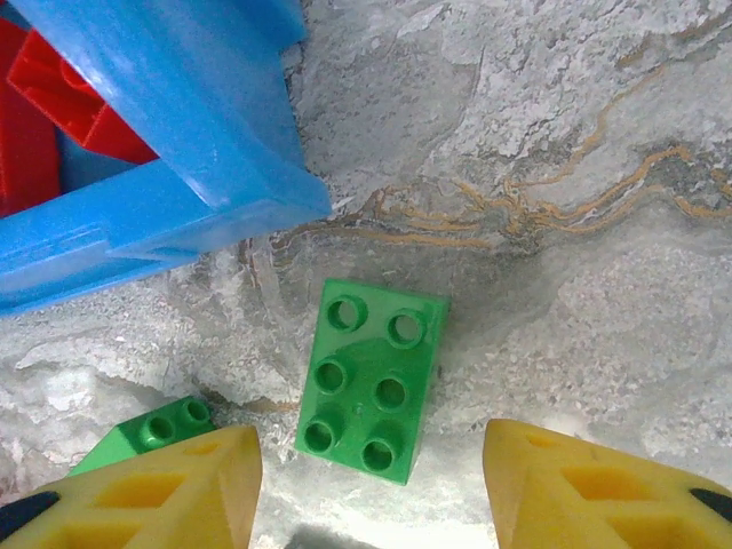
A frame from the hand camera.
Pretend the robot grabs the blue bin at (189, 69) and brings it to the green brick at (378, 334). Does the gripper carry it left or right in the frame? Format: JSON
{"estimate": "right"}
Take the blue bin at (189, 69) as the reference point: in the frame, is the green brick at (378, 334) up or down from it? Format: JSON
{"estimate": "down"}
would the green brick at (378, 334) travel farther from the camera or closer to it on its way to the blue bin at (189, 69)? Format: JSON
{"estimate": "closer"}
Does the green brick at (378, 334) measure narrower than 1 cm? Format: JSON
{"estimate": false}
